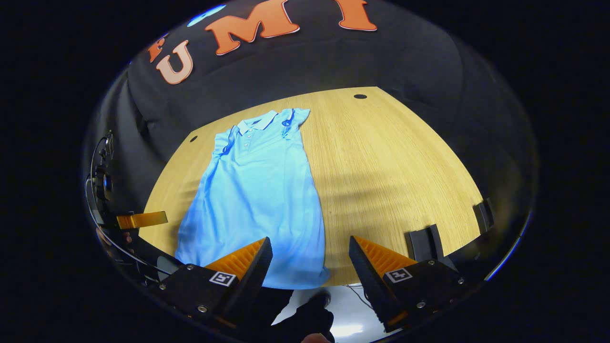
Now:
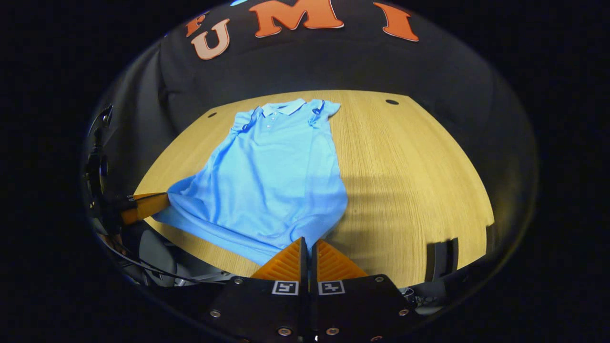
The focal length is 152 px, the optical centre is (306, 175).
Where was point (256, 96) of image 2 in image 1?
[231, 113]
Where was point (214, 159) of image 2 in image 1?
[204, 185]
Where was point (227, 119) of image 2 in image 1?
[208, 141]
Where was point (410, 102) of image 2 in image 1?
[378, 92]
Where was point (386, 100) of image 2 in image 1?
[354, 95]
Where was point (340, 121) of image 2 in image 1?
[311, 128]
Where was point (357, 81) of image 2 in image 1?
[323, 82]
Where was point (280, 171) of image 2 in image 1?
[262, 186]
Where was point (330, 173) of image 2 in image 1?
[304, 181]
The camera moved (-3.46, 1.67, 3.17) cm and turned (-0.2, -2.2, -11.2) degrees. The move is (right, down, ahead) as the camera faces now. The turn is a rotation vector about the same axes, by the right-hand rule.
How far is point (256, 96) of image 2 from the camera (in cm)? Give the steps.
In image 1: (231, 113)
Lens distortion: too large to triangulate
Depth by eye ≈ 63.0 cm
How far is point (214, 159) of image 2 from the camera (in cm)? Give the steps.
In image 1: (204, 185)
Lens distortion: too large to triangulate
Depth by eye ≈ 30.2 cm
